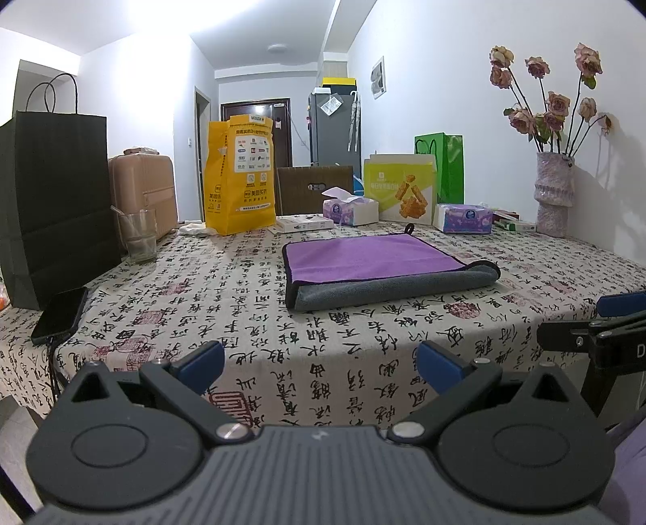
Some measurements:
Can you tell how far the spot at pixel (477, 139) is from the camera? Approximately 1162 mm.
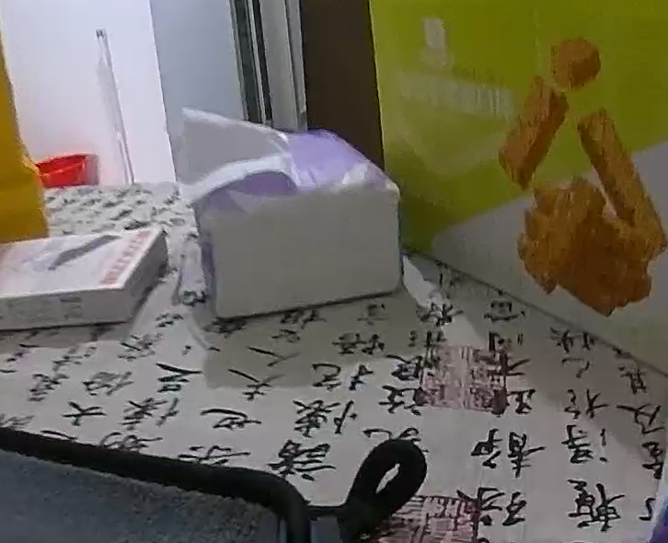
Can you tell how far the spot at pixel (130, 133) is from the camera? Approximately 2861 mm.
